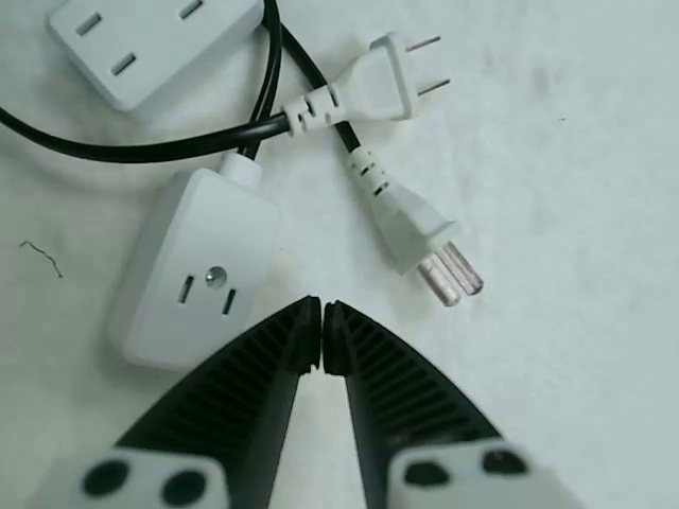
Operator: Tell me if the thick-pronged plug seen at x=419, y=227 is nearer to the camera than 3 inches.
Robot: nope
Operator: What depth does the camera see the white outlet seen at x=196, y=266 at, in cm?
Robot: about 11.4 centimetres
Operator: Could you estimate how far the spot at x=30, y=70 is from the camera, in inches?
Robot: about 5.2 inches
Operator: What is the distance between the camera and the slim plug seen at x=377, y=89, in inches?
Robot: about 5.1 inches
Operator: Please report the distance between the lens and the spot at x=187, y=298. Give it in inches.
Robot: about 4.5 inches
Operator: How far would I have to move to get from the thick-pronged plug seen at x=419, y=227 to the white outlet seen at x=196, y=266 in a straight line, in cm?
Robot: about 5.7 centimetres
